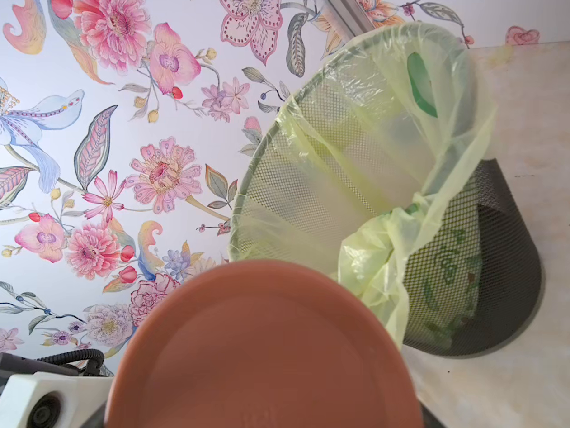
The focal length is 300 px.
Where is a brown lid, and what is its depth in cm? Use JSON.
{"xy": [264, 416], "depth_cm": 7.7}
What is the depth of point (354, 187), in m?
0.379
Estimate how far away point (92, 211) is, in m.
0.621
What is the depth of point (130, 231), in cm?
66.4
